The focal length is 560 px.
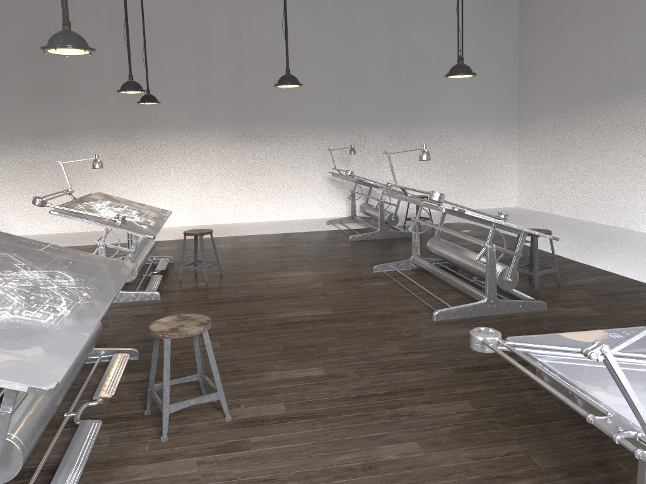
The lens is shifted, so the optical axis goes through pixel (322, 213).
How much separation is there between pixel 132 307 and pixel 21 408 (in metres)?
2.74

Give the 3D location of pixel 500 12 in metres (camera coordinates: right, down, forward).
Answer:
(3.45, -3.90, 10.85)

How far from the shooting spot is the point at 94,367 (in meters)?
3.53

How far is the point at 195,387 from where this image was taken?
10.9 feet

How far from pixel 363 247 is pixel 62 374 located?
5.71m

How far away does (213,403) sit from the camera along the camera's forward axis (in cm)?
311

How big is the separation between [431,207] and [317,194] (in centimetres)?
606

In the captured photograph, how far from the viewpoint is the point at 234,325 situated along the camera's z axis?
4454 mm

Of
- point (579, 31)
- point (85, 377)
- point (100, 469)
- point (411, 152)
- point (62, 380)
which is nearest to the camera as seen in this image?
point (100, 469)

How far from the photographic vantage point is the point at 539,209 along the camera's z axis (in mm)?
10590

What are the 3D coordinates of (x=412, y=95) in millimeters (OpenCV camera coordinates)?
(1713, -2254, 10718)

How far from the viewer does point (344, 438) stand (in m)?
2.70

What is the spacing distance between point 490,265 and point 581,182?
229 inches

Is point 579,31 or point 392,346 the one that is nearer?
point 392,346

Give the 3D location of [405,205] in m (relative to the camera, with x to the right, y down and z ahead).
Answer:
(1.61, -0.15, 10.95)

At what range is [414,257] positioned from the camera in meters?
6.15

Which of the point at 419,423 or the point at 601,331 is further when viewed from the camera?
the point at 419,423

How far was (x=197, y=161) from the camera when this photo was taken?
398 inches

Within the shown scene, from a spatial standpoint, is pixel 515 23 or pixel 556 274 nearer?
pixel 556 274

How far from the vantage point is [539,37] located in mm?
10307

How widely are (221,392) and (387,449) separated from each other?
893 mm

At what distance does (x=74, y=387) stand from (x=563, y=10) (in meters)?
9.50

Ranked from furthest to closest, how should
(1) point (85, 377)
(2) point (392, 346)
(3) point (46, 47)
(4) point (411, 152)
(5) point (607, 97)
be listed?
1. (4) point (411, 152)
2. (5) point (607, 97)
3. (2) point (392, 346)
4. (1) point (85, 377)
5. (3) point (46, 47)
